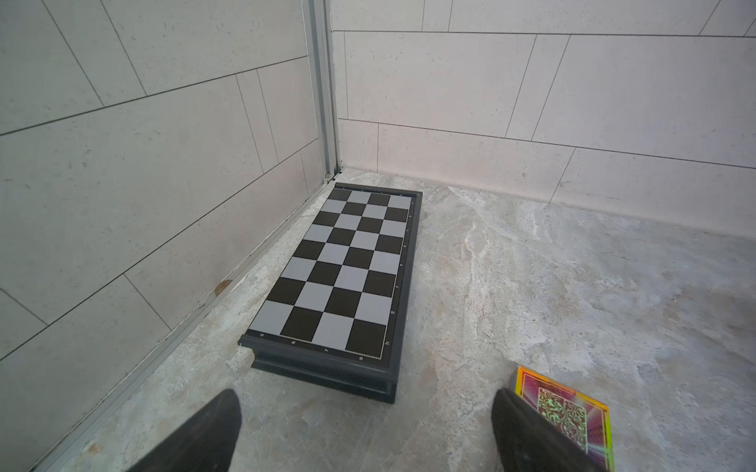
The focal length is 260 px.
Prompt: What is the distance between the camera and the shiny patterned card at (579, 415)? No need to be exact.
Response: 7 inches

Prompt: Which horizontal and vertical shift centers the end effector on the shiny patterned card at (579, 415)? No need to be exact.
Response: right 6 inches, down 4 inches

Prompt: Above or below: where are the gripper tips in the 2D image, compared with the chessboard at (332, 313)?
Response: below

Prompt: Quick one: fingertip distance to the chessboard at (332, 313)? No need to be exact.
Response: 5 inches

